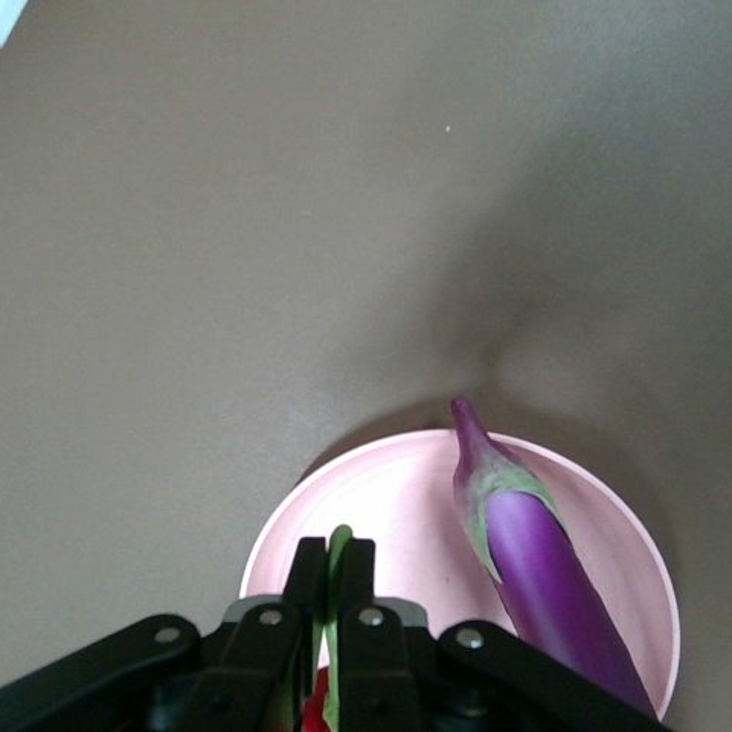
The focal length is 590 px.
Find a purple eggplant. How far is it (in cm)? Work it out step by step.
Position in the image: (514, 526)
Opposite edges: (495, 586), (572, 548)
Size in pixels = √((572 - 495)² + (586 - 548)²) = 86 px
True size ≈ 3.4 cm
Distance = focal length × true size / size in pixels = 590 × 3.4 / 86 = 23.3 cm
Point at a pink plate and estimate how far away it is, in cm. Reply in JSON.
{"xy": [389, 488], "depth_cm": 28.0}
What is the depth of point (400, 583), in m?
0.288
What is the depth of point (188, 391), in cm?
29.0
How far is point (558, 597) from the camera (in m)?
0.226
